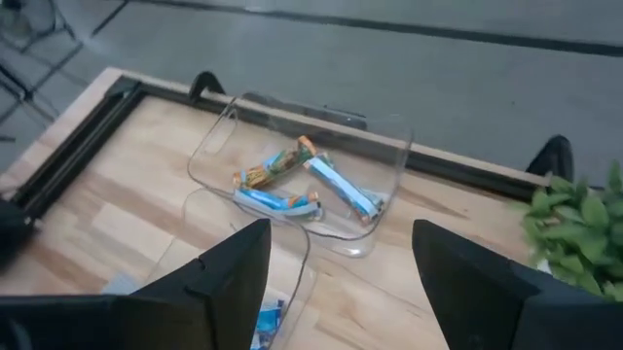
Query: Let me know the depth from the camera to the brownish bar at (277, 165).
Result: 47.6 cm.
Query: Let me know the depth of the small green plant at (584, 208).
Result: 27.5 cm.
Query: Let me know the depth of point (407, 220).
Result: 43.1 cm.
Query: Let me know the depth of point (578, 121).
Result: 136.0 cm.
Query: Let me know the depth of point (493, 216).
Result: 40.6 cm.
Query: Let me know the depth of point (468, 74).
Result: 158.9 cm.
